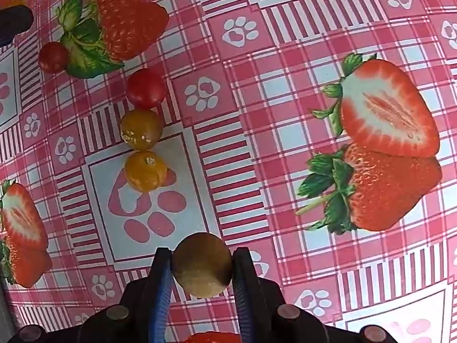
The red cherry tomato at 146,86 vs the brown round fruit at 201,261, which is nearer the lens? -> the brown round fruit
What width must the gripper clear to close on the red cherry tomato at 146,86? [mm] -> approx. 20 mm
